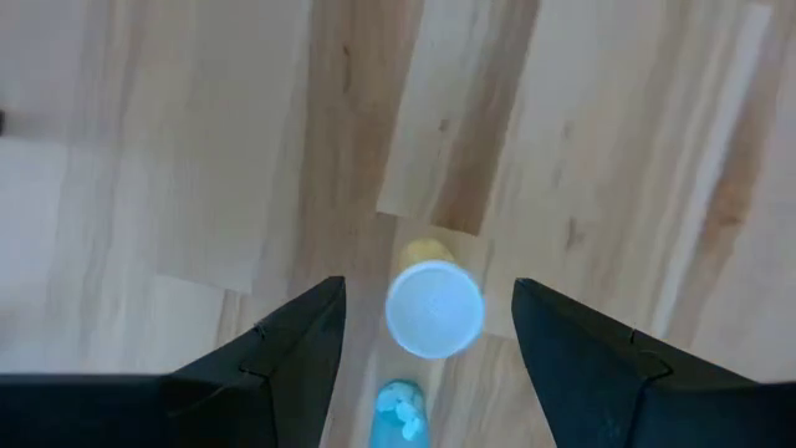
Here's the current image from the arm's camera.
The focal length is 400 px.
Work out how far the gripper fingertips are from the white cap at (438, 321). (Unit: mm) roughly 7 mm
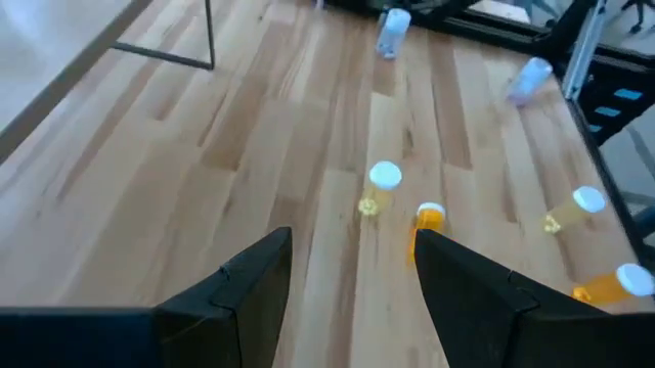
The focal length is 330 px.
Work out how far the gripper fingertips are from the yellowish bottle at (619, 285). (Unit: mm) roughly 282 mm
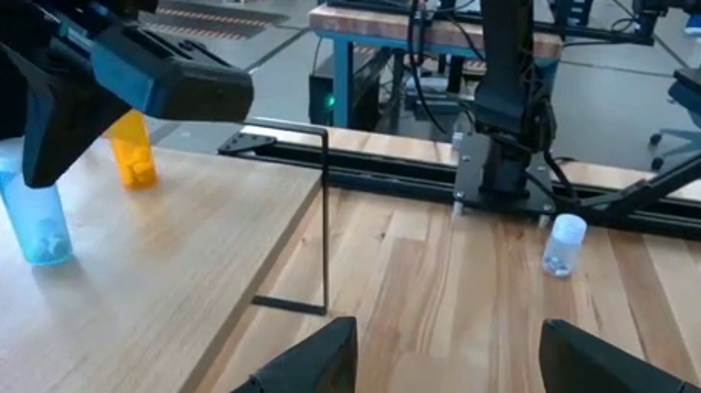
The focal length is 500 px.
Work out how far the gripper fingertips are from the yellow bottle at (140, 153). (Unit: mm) roughly 302 mm
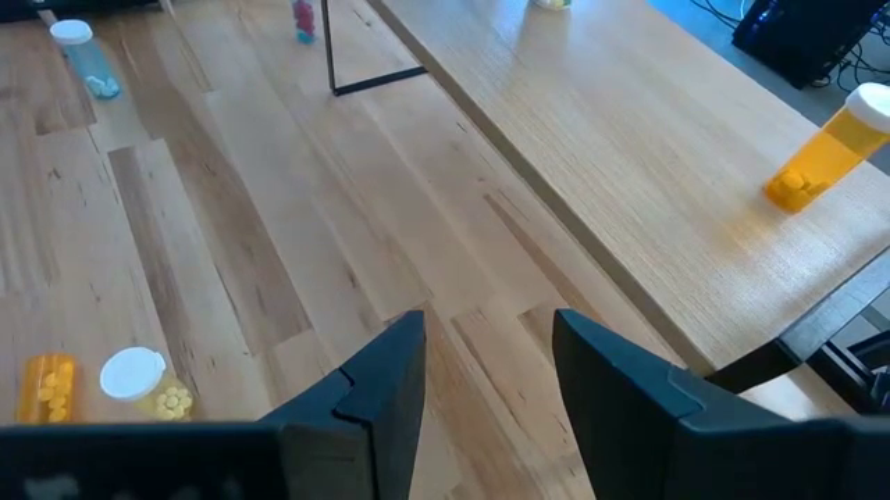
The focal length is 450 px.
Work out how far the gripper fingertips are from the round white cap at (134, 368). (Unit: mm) roughly 212 mm
